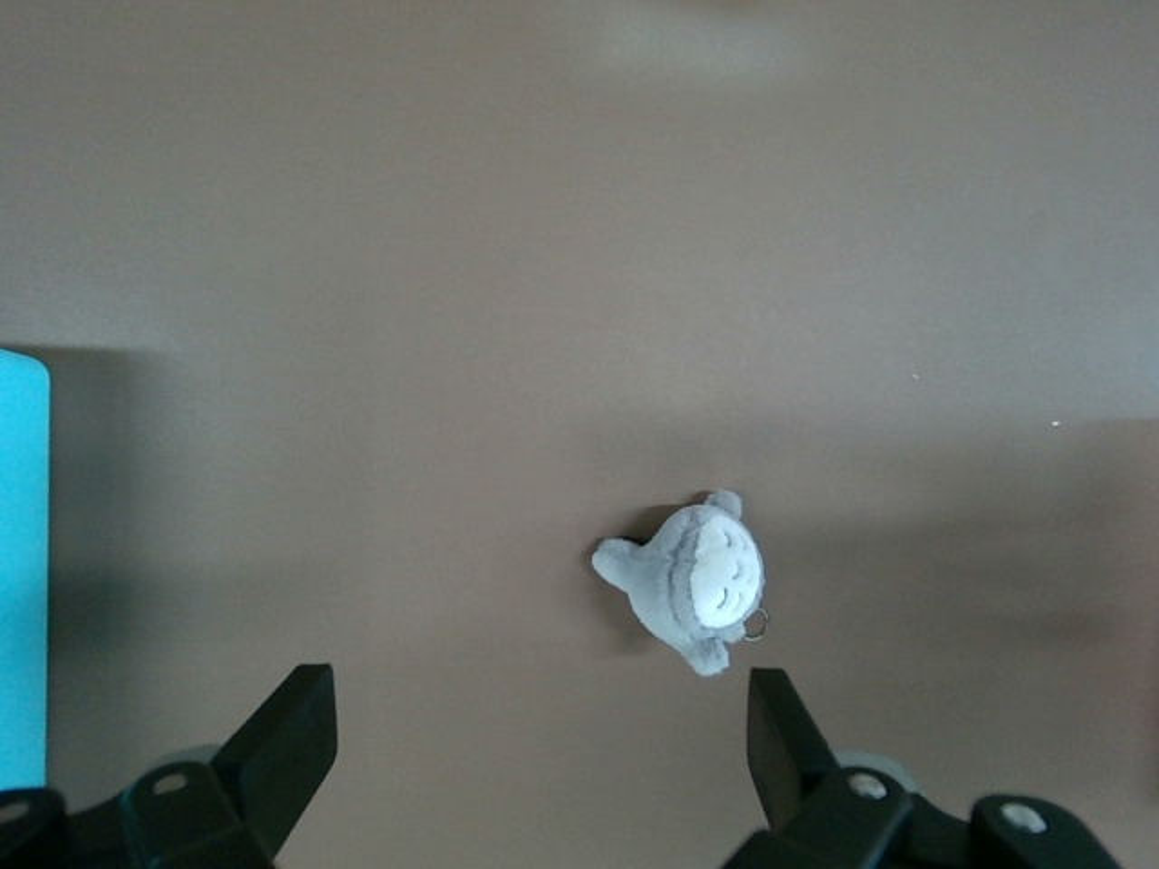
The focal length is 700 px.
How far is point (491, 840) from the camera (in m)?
0.47
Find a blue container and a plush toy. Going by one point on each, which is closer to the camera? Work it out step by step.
Blue container: pixel (20, 562), depth: about 34.5 cm
Plush toy: pixel (689, 583), depth: about 40.8 cm
Depths: 34.5 < 40.8
Closer to the camera: blue container
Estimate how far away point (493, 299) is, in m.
0.44
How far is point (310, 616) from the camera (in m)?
0.43
